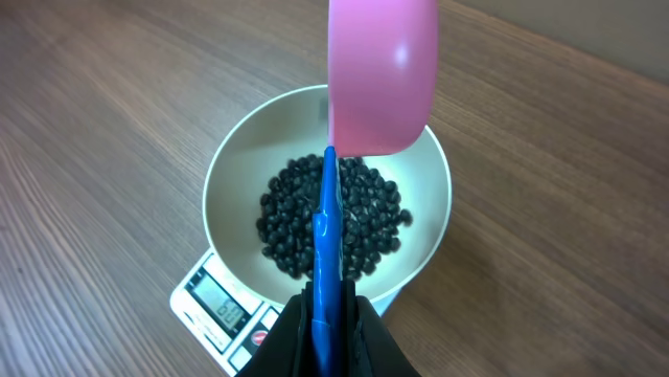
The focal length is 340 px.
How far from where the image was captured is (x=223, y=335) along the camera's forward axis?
0.278 meters

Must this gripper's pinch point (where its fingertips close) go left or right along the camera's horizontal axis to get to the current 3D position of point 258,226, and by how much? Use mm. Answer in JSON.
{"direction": "left", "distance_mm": 59}

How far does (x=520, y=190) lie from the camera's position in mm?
313

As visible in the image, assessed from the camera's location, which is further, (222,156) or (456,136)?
(456,136)

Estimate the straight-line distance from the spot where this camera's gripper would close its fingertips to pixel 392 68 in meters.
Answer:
0.079

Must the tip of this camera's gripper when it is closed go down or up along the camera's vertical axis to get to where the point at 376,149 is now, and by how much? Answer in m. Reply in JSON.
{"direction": "up", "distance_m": 0.050}

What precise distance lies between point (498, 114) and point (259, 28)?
1.046ft

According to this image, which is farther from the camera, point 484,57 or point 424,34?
point 484,57

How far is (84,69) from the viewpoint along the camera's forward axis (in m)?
0.467

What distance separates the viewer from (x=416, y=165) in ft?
0.854

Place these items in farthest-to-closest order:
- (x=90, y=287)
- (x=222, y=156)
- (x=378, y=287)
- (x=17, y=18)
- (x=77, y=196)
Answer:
1. (x=17, y=18)
2. (x=77, y=196)
3. (x=90, y=287)
4. (x=222, y=156)
5. (x=378, y=287)

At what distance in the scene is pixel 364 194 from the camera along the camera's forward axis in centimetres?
28.3

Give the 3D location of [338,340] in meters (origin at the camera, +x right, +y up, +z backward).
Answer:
(0.002, -0.034, -0.075)

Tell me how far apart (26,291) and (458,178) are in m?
0.445

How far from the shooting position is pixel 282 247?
0.879ft

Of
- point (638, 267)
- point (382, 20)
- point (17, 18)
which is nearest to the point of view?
point (382, 20)

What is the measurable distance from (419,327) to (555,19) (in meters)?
0.377

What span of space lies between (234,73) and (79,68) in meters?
0.237

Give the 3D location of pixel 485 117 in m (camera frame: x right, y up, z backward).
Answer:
(0.160, 0.072, -0.349)

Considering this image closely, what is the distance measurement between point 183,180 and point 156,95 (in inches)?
5.44

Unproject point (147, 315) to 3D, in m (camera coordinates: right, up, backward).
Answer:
(-0.169, -0.118, -0.311)

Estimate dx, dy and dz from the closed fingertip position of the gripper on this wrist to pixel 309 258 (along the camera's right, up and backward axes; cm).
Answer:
(-1.6, -1.9, -16.8)

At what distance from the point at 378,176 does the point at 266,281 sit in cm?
12.5

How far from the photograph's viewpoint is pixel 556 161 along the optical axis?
319 mm

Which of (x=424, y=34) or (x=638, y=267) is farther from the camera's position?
(x=638, y=267)

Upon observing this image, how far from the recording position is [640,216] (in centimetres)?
28.9

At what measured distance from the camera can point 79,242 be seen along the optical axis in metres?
0.354
